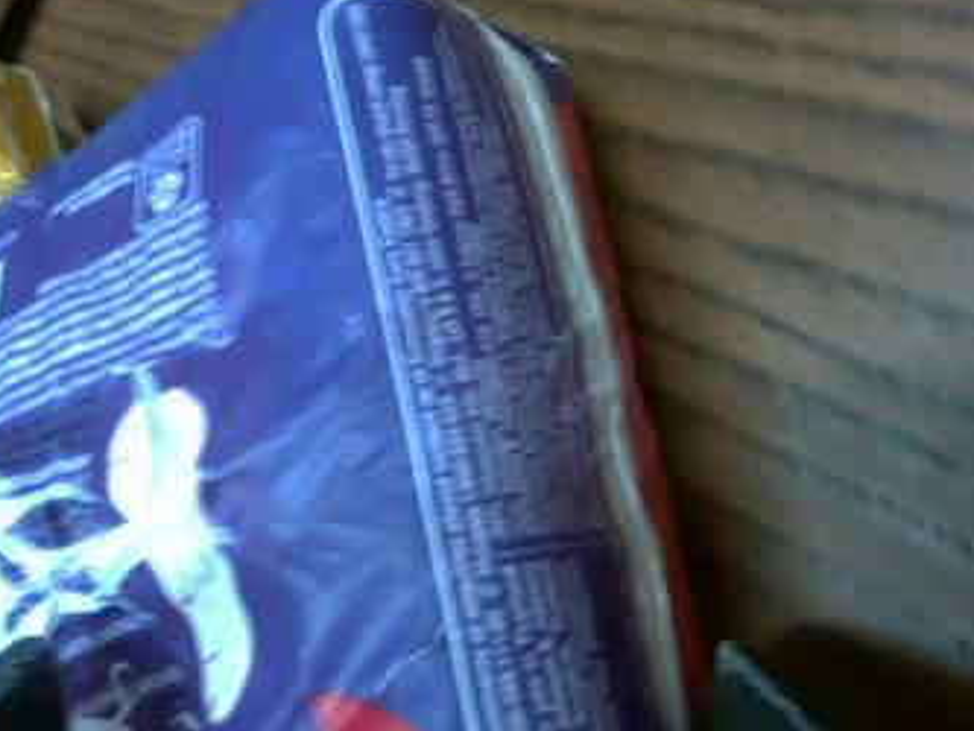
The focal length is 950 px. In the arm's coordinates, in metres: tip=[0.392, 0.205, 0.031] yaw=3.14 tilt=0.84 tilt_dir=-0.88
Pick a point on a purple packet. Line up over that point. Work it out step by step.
Purple packet: at (273, 378)
Going straight down, the gripper lands at: (375, 692)
Error right in the image: about 0.002 m
Error up in the image: about 0.029 m
Image right, in the arm's axes = (cos(yaw), sin(yaw)) = (cos(3.14), sin(3.14)) = (-1.000, 0.002)
Image up, in the arm's axes = (-sin(yaw), cos(yaw)) = (-0.002, -1.000)
Move = error right * image right + error up * image up = 0.002 * (-1.000, 0.002) + 0.029 * (-0.002, -1.000) = (-0.002, -0.029) m
Goal = tip + move = (0.392, 0.205) + (-0.002, -0.029) = (0.390, 0.176) m
Length of the move = sqrt((-0.002)^2 + (-0.029)^2) = 0.029 m
Lined up already (within 0.02 m)? 0.029 >= 0.02, so no
